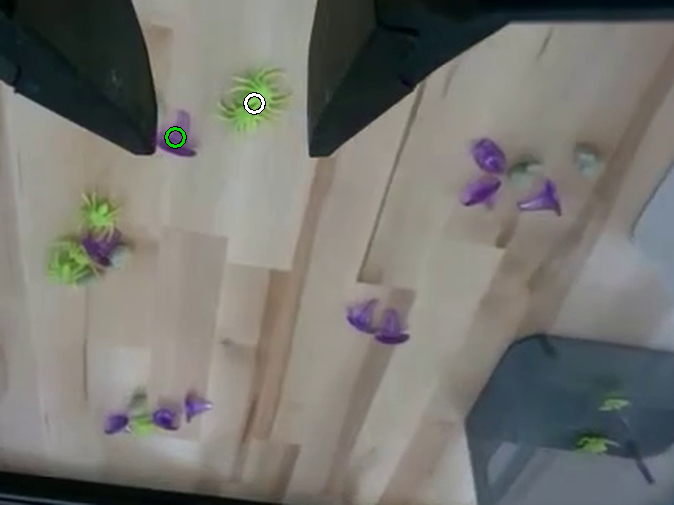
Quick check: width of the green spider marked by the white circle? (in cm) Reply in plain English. In reality, the green spider marked by the white circle is 3.8 centimeters wide.
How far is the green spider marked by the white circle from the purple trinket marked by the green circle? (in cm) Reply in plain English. Straight-line distance, the green spider marked by the white circle to the purple trinket marked by the green circle: 5.1 centimeters.
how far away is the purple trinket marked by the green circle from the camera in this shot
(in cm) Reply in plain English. The camera's distance to the purple trinket marked by the green circle comes out to 30.3 centimeters.
